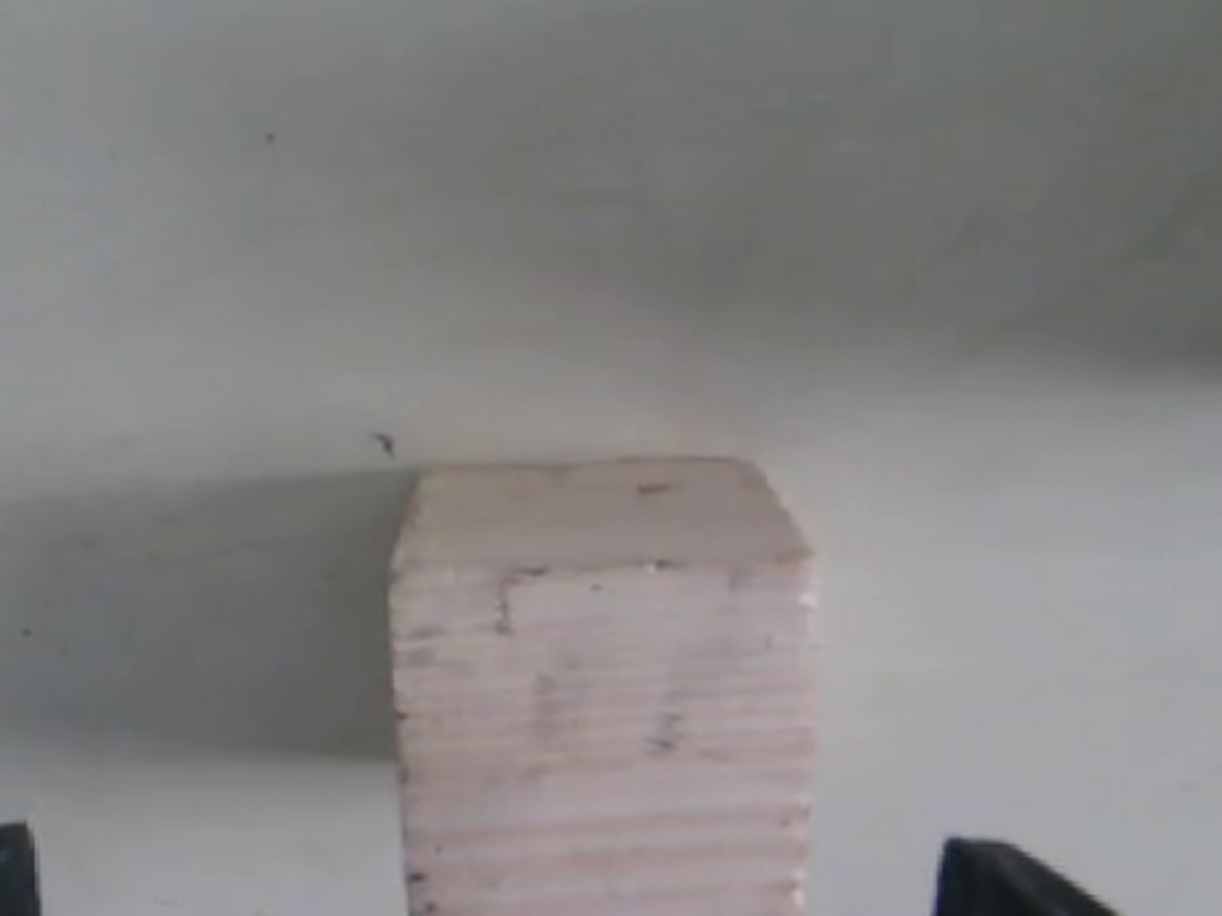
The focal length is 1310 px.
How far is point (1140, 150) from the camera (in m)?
0.177
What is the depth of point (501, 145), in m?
0.180
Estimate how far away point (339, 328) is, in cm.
18.9
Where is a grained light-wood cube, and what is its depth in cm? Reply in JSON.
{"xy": [605, 619], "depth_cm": 14.9}
